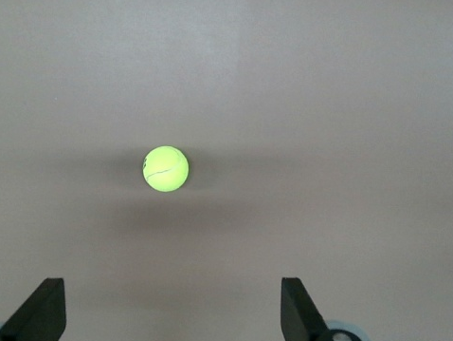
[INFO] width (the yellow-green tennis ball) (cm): 6.1
